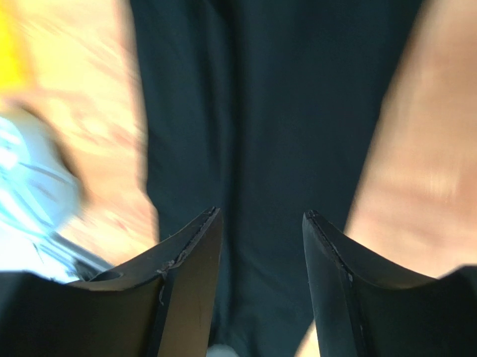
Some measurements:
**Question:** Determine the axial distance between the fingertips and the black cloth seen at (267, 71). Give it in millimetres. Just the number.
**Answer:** 131

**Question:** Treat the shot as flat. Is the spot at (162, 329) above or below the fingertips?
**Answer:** Below

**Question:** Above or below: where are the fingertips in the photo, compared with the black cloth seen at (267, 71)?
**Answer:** Below

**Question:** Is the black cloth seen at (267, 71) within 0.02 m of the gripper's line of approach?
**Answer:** Yes

